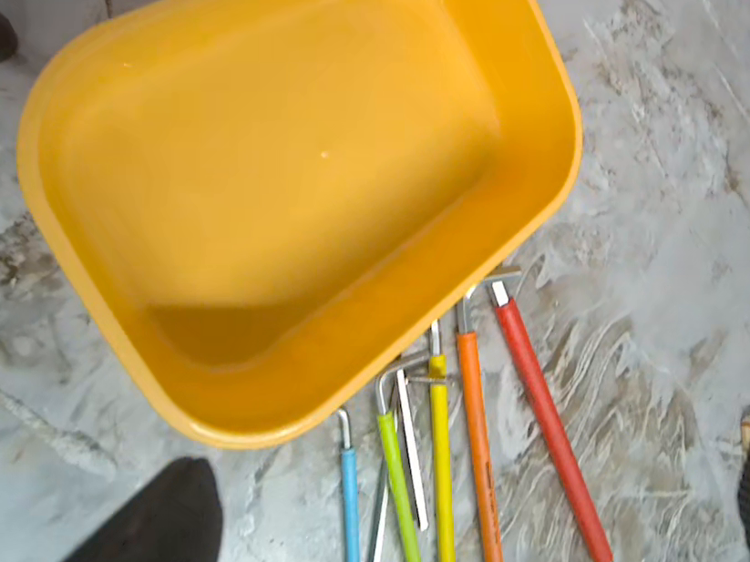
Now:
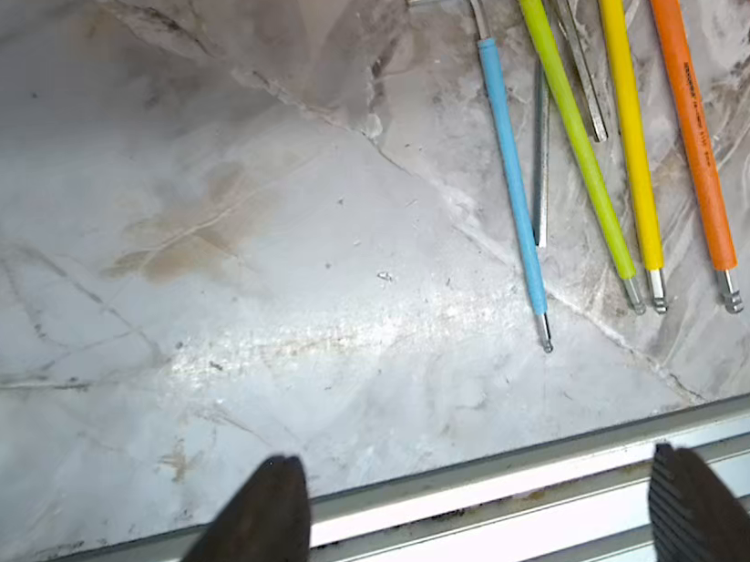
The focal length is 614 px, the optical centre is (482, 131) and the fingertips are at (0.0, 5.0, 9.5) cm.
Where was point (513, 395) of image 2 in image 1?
out of view
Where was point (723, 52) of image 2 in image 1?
[510, 446]
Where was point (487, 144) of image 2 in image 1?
[336, 534]
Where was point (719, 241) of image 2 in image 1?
out of view
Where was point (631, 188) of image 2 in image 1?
out of view
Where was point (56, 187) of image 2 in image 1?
out of view
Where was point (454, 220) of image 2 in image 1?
out of view
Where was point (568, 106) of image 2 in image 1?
[401, 496]
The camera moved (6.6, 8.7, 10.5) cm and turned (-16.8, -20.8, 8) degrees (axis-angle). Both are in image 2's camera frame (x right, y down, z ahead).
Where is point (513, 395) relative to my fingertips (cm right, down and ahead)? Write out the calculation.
In image 1: out of view, so can't triangulate
Depth by eye ≈ 26.3 cm
Right of the camera ≈ 1.3 cm
Down from the camera ≈ 10.6 cm
Offset = (right, down, depth) - fingertips = (1.3, 10.6, 26.3) - (0.0, 5.0, 9.5) = (1.3, 5.6, 16.8) cm
Would closing now pinch that exact spot? no
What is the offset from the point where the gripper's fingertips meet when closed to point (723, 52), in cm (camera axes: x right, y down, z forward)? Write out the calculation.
In image 1: (510, 446)
Lens distortion: small, but non-square pixels can throw off triangulation
Depth by eye ≈ 27.3 cm
Right of the camera ≈ 10.7 cm
Down from the camera ≈ -3.3 cm
Offset = (right, down, depth) - fingertips = (10.7, -3.3, 27.3) - (0.0, 5.0, 9.5) = (10.7, -8.3, 17.8) cm
Would closing now pinch that exact spot? no
